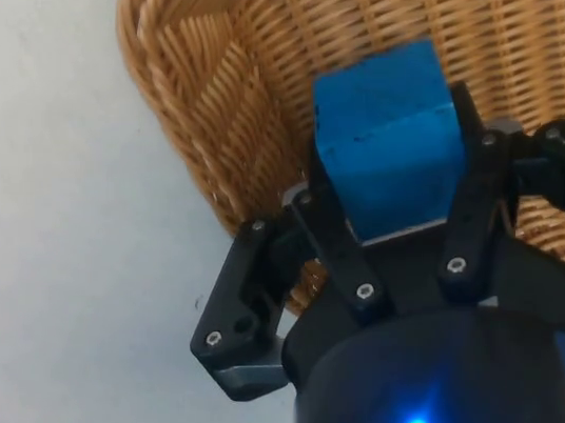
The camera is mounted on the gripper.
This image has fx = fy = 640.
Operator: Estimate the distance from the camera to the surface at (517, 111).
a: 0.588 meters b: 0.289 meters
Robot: b
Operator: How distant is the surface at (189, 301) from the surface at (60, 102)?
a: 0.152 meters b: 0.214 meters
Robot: a
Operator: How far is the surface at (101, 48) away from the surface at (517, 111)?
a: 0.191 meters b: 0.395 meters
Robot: a
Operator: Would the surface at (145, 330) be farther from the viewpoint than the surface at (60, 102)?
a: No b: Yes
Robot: b
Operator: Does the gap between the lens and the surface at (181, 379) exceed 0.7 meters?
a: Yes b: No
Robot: b
